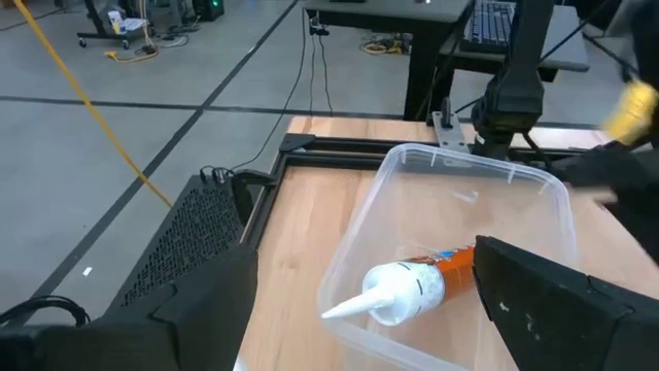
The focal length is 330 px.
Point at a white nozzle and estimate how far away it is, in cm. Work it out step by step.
Position in the image: (362, 302)
Endpoints: (331, 309), (393, 293)
Span in pixels = √((393 - 331)² + (309 - 293)²) = 64 px
Physical span ≈ 5.1 cm
Depth = focal length · physical span / span in pixels = 330 · 5.1 / 64 = 26.3 cm
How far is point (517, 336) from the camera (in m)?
0.08
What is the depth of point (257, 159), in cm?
203.6
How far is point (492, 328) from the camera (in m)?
0.38
